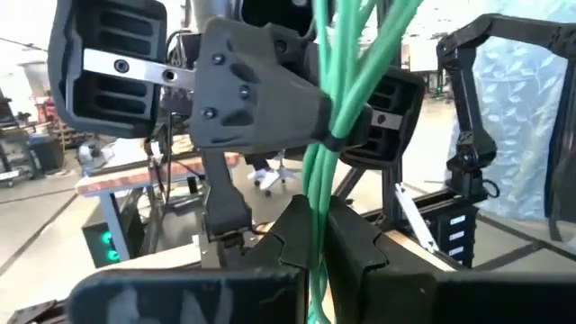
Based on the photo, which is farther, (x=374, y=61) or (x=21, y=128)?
(x=21, y=128)

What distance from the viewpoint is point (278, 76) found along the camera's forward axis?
0.10m

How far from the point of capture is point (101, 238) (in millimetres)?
1711

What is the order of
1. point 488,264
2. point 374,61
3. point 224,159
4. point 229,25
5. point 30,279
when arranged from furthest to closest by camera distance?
point 30,279
point 488,264
point 224,159
point 229,25
point 374,61

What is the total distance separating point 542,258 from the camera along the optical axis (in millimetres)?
1781

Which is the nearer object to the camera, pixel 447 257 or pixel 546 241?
pixel 447 257

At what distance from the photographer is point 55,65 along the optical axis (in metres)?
0.12

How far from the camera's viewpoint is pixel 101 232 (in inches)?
66.96

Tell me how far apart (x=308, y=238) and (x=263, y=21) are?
14.0cm

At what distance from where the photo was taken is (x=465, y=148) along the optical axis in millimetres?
718

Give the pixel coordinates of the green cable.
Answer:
[335,117]

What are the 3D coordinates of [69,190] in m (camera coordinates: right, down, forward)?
(-3.150, 0.369, 4.124)

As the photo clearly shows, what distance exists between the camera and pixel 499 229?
7.071 ft

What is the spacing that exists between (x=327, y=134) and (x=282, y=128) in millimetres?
17

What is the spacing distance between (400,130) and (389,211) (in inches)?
20.44

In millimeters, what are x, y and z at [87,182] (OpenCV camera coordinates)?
(-1031, 90, 1471)

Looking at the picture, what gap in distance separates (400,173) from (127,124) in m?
0.60

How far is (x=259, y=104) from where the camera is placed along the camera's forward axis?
4.28 inches
